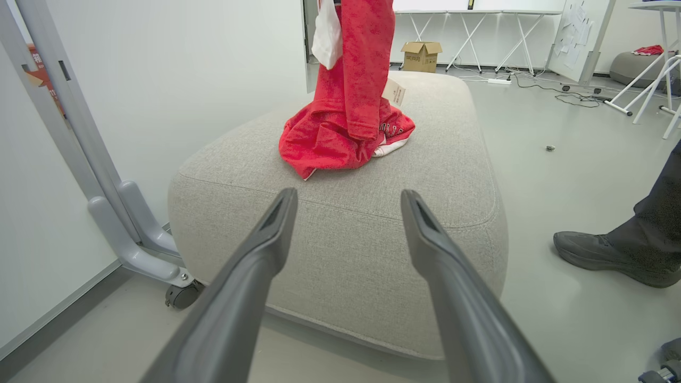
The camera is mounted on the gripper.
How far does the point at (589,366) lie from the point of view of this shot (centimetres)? 45.7 centimetres
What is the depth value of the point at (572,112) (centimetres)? 169.6 centimetres
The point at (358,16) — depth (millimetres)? 276 millimetres
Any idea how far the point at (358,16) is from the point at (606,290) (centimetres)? 81.8 centimetres
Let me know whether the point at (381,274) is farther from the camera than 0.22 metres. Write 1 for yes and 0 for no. 1
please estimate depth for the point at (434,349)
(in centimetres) 35.3 centimetres
